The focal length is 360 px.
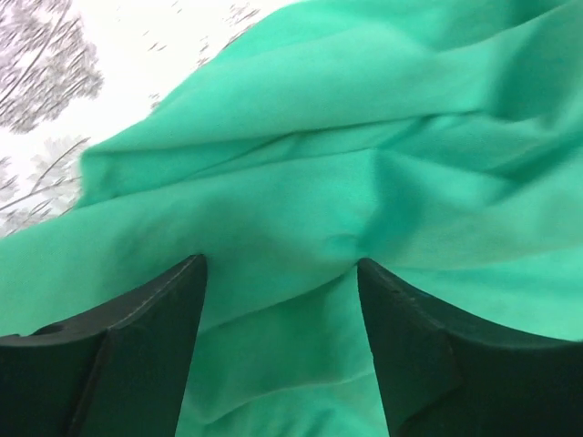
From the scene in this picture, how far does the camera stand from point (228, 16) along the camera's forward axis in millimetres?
143

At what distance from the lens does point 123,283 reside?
140 millimetres

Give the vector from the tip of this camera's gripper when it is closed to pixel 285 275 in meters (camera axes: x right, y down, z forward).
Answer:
(0.002, 0.004, -0.003)

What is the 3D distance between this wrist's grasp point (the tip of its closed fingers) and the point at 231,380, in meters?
0.054

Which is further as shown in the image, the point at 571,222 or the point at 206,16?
the point at 206,16

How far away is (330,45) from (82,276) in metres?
0.125

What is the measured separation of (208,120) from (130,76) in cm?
4.7

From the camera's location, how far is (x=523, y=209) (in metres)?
0.116

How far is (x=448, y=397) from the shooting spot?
6.9cm

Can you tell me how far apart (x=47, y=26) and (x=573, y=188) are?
0.196m

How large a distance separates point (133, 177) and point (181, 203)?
0.024 metres

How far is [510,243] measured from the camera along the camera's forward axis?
122mm

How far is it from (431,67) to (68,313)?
0.532 feet

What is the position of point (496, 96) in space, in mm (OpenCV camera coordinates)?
(75, -44, 125)

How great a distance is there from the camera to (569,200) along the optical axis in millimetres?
111

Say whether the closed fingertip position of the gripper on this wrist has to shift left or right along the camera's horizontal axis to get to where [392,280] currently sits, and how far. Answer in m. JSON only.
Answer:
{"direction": "right", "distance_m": 0.036}

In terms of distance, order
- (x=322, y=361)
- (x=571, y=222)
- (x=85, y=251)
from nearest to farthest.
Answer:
(x=571, y=222), (x=85, y=251), (x=322, y=361)

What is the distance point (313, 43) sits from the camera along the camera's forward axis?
122 mm

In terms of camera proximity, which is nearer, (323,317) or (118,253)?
(118,253)

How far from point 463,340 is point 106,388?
68mm

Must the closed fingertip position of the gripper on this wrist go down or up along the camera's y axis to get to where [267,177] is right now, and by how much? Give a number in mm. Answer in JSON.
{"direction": "up", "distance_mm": 35}

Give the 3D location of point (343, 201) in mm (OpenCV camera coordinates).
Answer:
(24, -8, 142)

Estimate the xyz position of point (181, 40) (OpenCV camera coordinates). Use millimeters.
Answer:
(-41, -73, 143)

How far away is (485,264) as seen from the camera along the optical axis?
0.438 feet

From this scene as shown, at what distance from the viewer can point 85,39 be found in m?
0.139

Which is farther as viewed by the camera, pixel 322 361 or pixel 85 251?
pixel 322 361

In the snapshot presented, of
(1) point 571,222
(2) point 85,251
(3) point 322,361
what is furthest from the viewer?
(3) point 322,361
